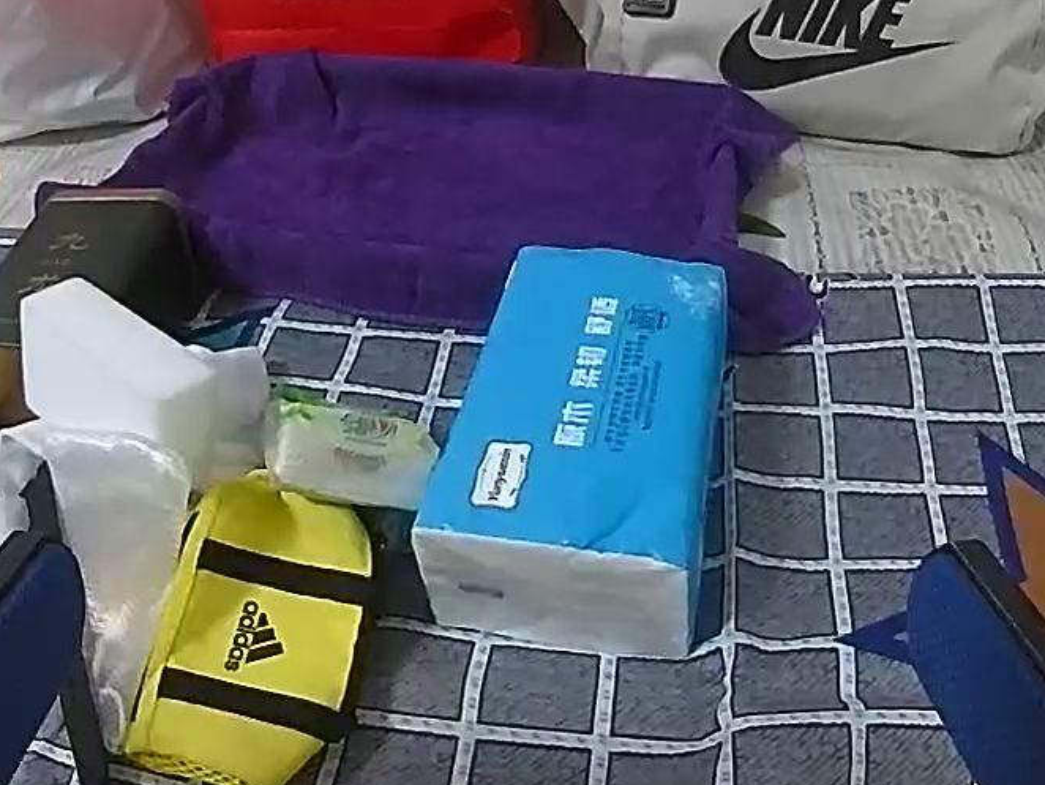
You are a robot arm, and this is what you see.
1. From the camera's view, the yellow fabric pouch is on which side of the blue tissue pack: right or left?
left
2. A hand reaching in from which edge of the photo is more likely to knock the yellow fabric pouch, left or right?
left
